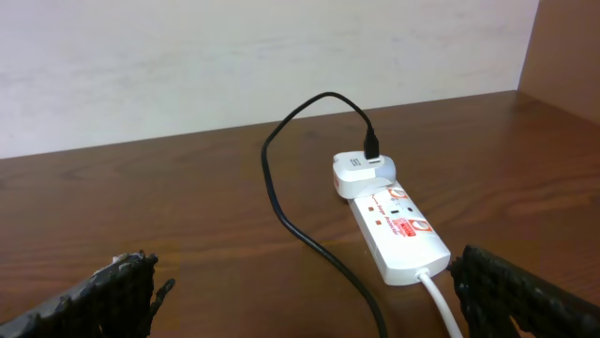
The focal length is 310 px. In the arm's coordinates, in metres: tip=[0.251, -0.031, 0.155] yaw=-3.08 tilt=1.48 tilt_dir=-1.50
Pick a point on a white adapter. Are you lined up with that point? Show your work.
White adapter: at (361, 174)
Spot straight below the gripper: below the image
Error right in the image ≈ 0.058 m
Error up in the image ≈ 0.227 m
Image right, in the arm's axes = (cos(yaw), sin(yaw)) = (cos(-3.08), sin(-3.08)) = (-0.998, -0.062)
Image up, in the arm's axes = (-sin(yaw), cos(yaw)) = (0.062, -0.998)
Move = error right × image right + error up × image up = 0.058 × (-0.998, -0.062) + 0.227 × (0.062, -0.998) = (-0.044, -0.230) m
Goal = tip + move = (0.251, -0.031) + (-0.044, -0.230) = (0.207, -0.261) m
Distance to move = √((-0.044)² + (-0.230)²) = 0.234 m
Lined up (within 0.02 m)? 0.234 ≥ 0.02, so no
